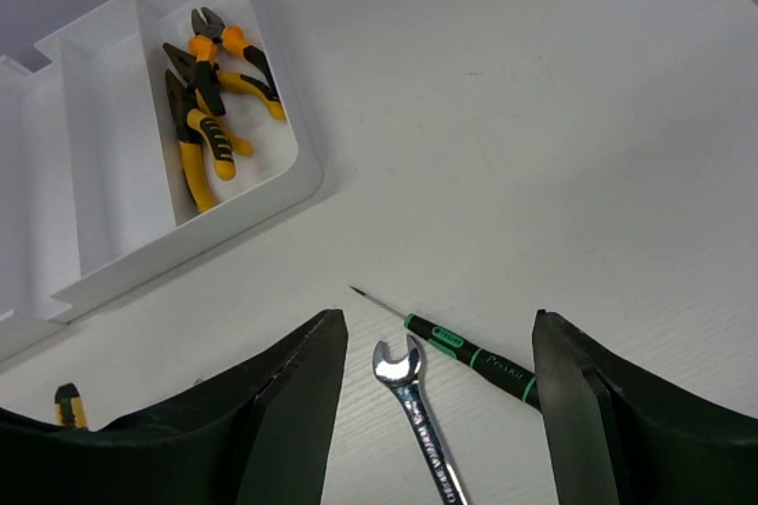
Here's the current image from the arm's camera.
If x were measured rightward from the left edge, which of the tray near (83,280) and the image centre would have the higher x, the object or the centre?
the centre
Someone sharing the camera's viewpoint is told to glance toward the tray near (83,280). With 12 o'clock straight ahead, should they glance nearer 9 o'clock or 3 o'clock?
9 o'clock
